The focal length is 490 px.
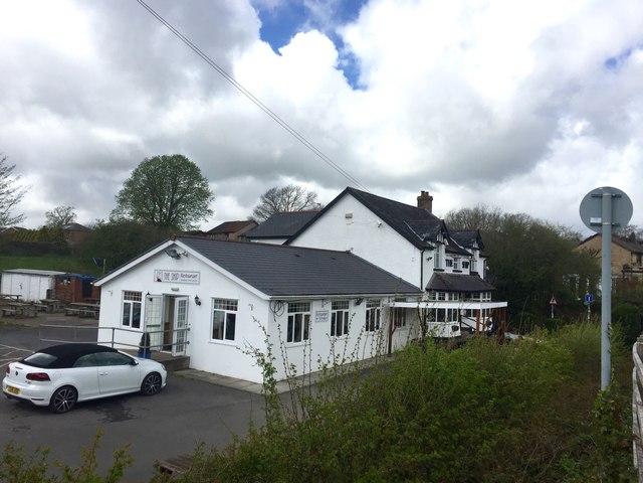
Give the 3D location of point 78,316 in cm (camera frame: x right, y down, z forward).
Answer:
(-1439, 444, 2897)

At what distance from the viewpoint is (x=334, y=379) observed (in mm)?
5242

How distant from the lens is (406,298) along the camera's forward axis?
73.8ft

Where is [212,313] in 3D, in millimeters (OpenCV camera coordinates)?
(-3542, 2334, 15875)

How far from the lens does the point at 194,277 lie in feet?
53.6

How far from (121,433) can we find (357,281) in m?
12.4

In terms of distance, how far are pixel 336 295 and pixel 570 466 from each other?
40.5ft

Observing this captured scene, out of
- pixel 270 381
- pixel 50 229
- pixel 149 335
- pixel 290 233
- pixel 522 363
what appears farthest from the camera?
pixel 50 229

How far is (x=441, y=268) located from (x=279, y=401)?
20914 millimetres

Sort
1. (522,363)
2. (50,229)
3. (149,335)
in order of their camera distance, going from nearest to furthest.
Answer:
(522,363)
(149,335)
(50,229)

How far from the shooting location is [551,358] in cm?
893

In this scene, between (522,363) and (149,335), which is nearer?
(522,363)

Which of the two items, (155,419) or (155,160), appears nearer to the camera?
(155,419)

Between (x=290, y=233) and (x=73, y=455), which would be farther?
(x=290, y=233)

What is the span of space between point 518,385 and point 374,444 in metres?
3.47

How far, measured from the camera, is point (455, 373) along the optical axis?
216 inches

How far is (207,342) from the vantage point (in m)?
15.8

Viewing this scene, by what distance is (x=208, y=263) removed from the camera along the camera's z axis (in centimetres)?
1571

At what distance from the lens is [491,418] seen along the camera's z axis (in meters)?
6.14

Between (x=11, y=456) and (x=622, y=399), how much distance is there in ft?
23.0

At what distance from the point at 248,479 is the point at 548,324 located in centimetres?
2428

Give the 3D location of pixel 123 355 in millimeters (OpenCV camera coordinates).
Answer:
(-4871, 2799, 11992)

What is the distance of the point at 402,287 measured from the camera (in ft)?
73.9
